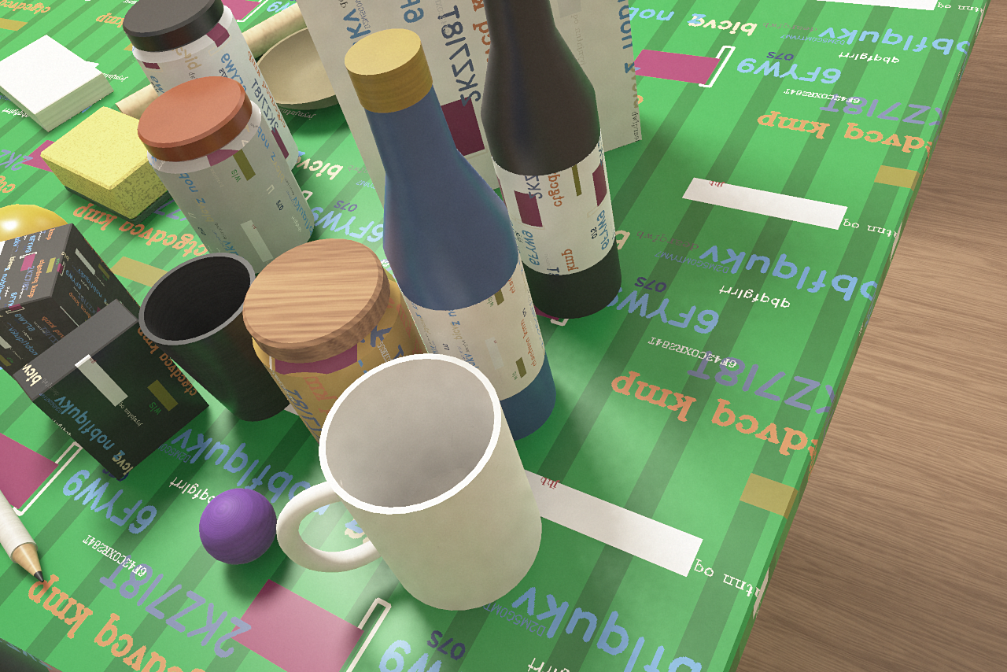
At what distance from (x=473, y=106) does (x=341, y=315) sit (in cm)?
22.2

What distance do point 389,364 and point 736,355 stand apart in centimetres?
20.5

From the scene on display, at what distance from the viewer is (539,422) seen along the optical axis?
0.47 m

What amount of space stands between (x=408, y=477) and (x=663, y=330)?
0.17 m

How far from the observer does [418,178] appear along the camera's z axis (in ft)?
1.14

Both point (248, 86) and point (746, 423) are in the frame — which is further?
point (248, 86)

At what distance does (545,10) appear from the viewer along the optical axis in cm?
38.9

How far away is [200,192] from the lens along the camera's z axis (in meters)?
0.54

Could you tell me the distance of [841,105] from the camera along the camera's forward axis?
0.59 meters

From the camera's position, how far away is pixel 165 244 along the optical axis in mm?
654

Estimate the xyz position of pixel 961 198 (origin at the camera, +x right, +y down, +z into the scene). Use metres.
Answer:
(0.949, -0.284, 1.753)

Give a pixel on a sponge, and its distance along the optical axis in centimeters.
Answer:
(108,166), 66.5 centimeters

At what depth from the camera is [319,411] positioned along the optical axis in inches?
16.90

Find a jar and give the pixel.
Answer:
(326, 323)

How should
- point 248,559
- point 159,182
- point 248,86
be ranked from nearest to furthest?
1. point 248,559
2. point 248,86
3. point 159,182

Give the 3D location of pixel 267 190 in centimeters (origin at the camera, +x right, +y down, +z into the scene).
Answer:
(-15.7, -9.7, 56.4)

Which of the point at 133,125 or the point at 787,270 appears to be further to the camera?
the point at 133,125

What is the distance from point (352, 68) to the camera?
0.32m

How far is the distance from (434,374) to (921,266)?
1.54 m
